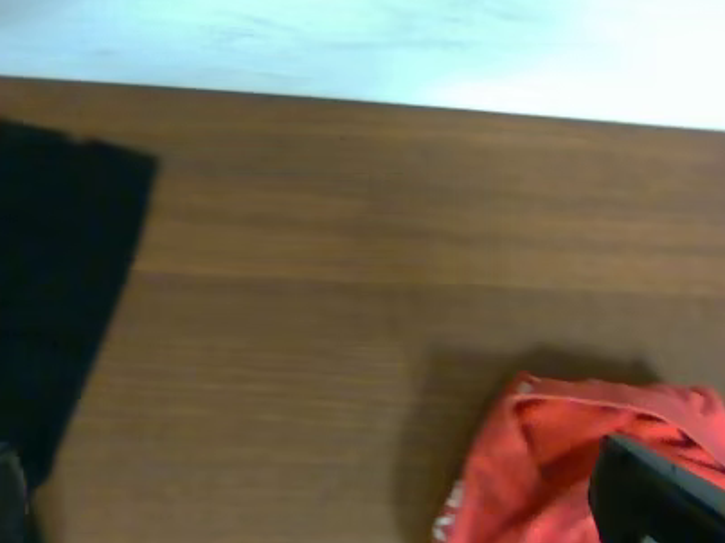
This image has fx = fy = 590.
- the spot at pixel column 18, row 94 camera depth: 42.0 cm.
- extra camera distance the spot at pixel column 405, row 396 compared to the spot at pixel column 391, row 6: 6.1 cm.
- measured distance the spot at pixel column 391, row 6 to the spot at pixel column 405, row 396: 26.3 cm.
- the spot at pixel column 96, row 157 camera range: 41.5 cm.
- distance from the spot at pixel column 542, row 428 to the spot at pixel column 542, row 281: 12.5 cm.
